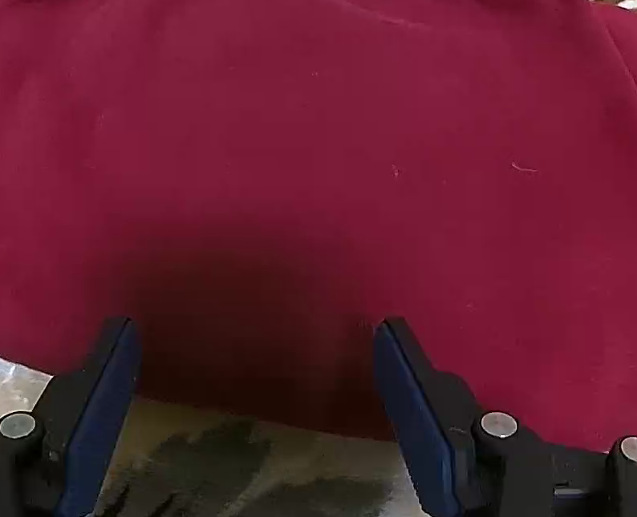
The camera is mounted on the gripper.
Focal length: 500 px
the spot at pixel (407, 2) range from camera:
21.4 centimeters.
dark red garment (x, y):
(284, 147)
